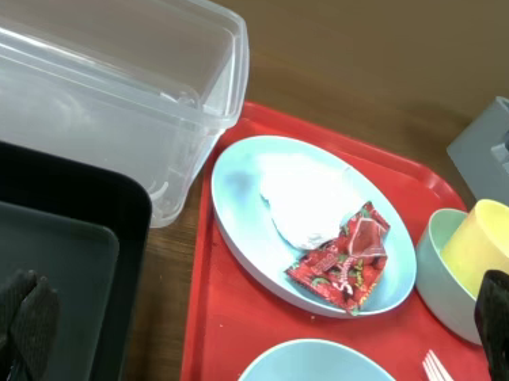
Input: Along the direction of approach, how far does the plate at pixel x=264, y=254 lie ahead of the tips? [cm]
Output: about 18.5 centimeters
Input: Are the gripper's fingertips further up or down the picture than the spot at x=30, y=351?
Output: up
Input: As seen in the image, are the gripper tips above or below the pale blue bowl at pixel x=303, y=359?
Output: above
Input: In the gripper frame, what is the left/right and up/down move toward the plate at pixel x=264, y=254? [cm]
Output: 0.2 centimeters left, then 15.0 centimeters down
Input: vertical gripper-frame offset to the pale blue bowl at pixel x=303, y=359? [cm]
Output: 13.6 centimeters down
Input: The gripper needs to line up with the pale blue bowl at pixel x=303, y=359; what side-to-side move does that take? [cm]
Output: 2.0 centimeters right
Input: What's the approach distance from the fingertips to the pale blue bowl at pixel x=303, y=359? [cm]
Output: about 8.6 centimeters
